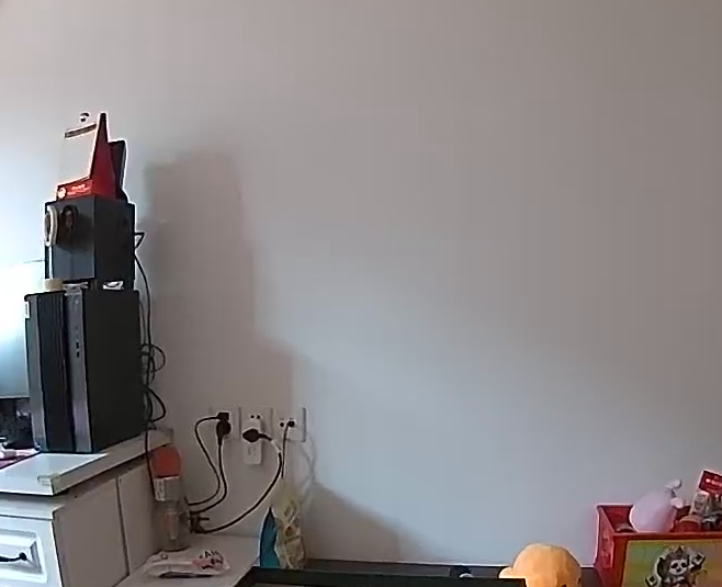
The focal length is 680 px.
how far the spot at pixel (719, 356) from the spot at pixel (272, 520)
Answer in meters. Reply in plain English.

My estimate is 1.15 metres.

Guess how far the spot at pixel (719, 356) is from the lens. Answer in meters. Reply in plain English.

Close to 1.50 metres.

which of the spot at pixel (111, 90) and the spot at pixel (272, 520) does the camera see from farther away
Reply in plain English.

The spot at pixel (111, 90) lies farther out.

